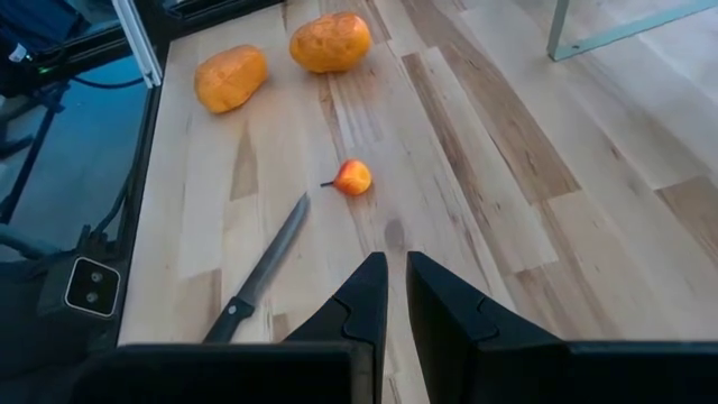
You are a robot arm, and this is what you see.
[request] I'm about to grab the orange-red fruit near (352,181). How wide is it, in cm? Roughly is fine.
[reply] 3
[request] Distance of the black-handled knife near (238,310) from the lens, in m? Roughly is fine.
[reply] 0.29
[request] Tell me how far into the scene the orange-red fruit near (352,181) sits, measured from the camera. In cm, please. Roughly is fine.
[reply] 31
